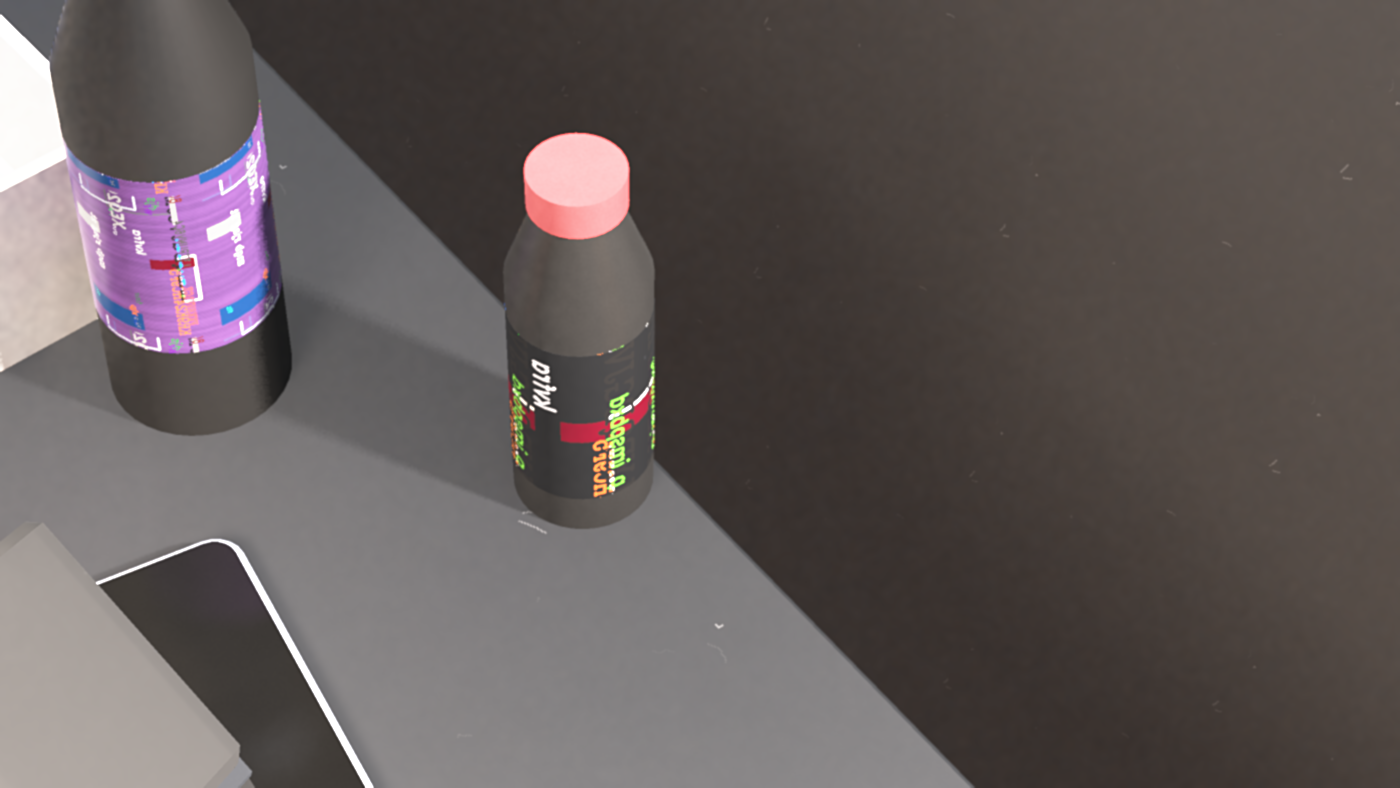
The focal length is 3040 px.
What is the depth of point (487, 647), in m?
0.931
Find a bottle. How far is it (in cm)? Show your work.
Pixel: (580, 339)
Opposite edges: (506, 333), (653, 329)
Size in the image = √((653 − 506)² + (333 − 329)²) = 147 px
True size ≈ 4.4 cm
Depth = focal length × true size / size in the image = 3040 × 4.4 / 147 = 91.0 cm
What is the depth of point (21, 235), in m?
0.971
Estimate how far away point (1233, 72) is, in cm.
110.1
